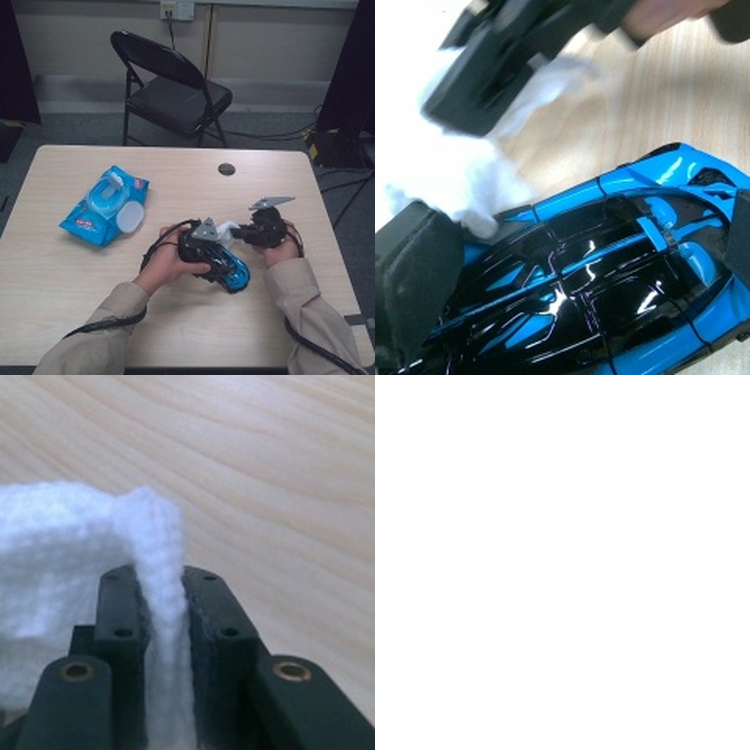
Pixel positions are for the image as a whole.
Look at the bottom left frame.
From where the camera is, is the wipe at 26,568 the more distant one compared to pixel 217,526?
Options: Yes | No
No
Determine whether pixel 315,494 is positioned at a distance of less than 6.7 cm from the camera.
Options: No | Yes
No
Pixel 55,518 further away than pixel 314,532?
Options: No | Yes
No
